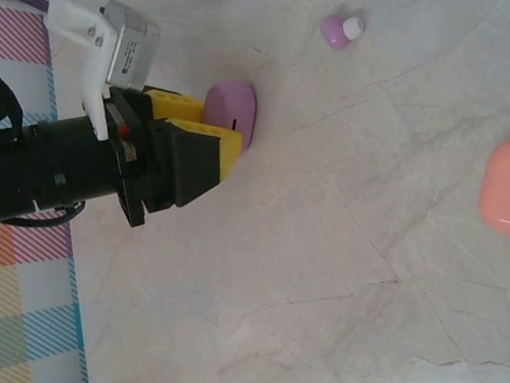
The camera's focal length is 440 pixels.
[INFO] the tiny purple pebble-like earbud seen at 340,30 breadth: 2cm.
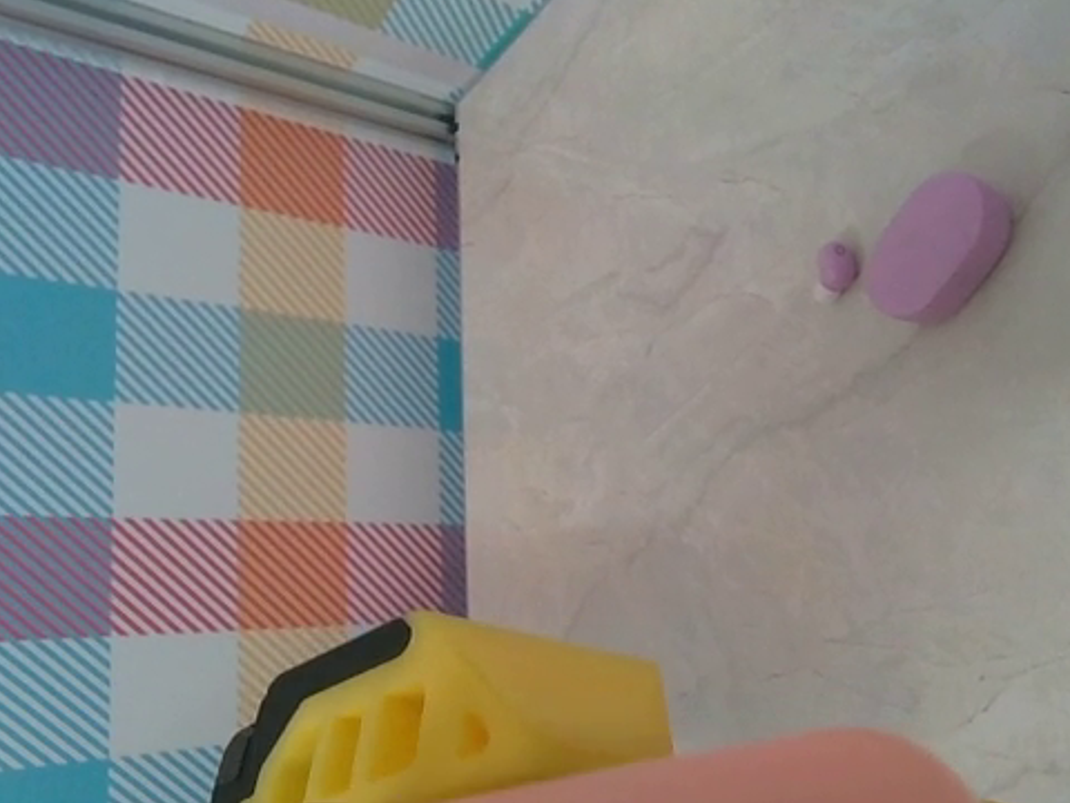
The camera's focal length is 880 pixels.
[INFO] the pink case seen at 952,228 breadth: 4cm.
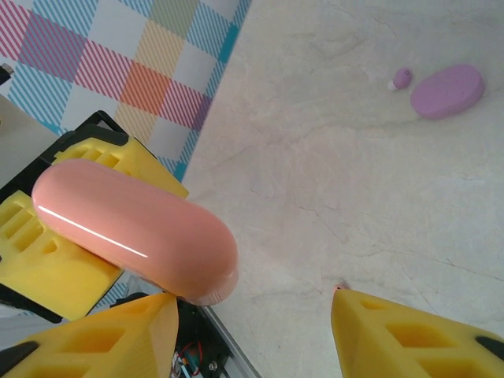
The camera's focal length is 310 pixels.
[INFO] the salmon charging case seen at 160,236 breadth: 2cm.
